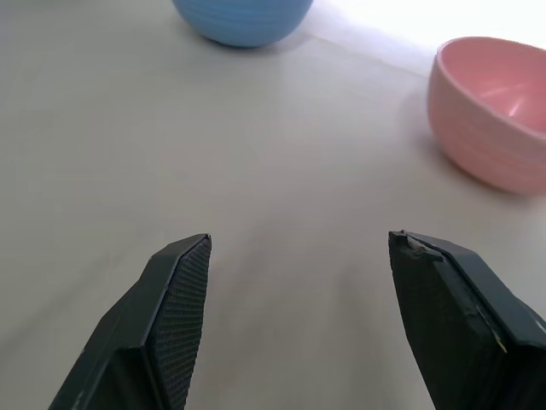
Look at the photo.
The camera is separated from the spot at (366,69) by 294mm.
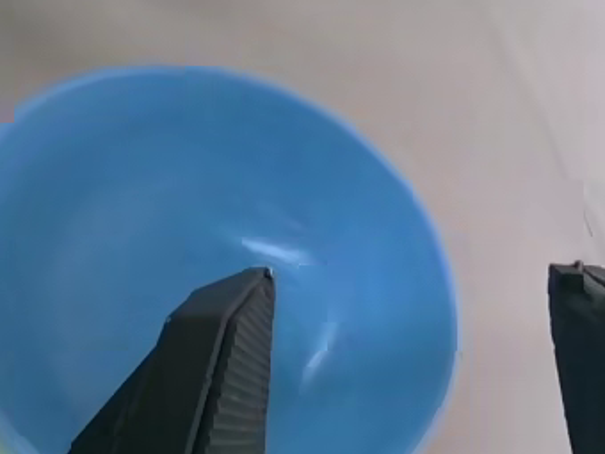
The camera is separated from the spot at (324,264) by 241mm.
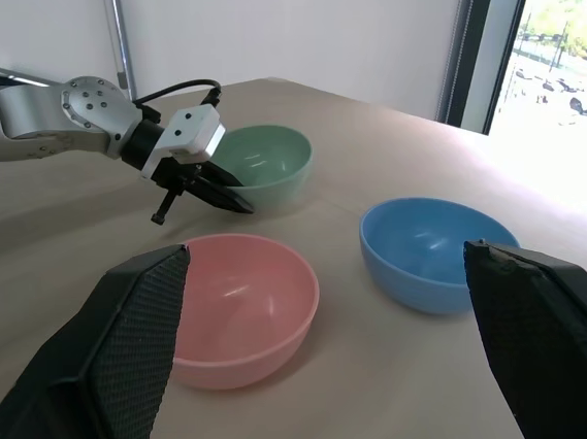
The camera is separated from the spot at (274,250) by 334mm.
